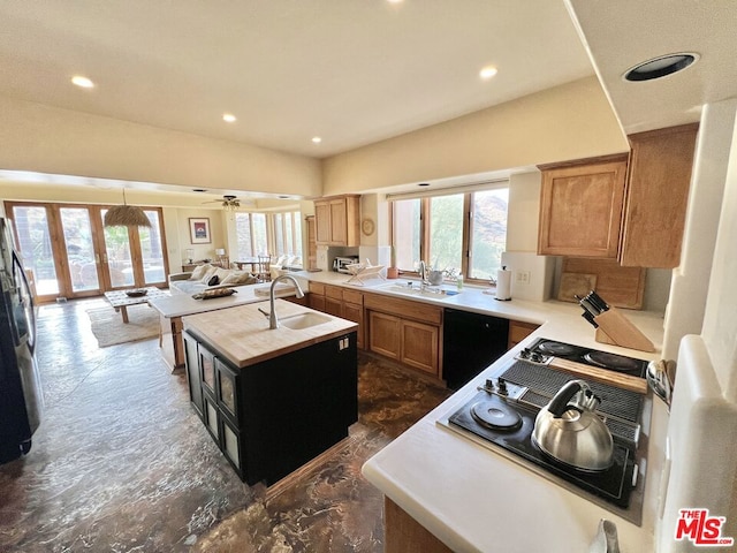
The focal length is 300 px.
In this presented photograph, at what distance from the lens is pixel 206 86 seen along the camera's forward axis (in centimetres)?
217

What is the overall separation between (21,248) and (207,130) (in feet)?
20.7

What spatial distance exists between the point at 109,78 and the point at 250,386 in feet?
7.49

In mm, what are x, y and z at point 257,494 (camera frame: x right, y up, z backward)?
(-669, -1313, -1789)

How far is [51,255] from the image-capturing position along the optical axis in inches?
255

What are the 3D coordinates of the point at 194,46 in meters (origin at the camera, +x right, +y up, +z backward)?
(-0.99, 1.31, -1.70)

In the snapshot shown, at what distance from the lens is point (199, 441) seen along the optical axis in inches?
89.0

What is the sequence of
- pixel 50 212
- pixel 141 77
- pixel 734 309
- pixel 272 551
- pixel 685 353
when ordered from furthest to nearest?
pixel 50 212
pixel 141 77
pixel 272 551
pixel 685 353
pixel 734 309

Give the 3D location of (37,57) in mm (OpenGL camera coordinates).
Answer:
(-1957, 1296, -1757)

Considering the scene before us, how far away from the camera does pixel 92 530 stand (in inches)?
62.8

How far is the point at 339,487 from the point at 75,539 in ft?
4.52

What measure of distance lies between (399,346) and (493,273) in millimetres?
1308

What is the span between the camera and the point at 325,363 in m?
2.01

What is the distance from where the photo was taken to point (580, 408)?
33.3 inches

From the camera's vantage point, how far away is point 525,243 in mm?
2713

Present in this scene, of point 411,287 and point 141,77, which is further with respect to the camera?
point 411,287

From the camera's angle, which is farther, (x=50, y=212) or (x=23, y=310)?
(x=50, y=212)

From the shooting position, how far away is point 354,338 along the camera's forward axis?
84.5 inches

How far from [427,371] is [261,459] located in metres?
1.73

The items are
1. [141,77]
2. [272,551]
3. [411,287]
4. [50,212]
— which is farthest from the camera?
[50,212]

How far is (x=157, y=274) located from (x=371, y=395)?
779cm

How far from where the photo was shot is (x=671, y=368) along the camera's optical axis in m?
1.23

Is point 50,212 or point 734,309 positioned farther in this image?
point 50,212
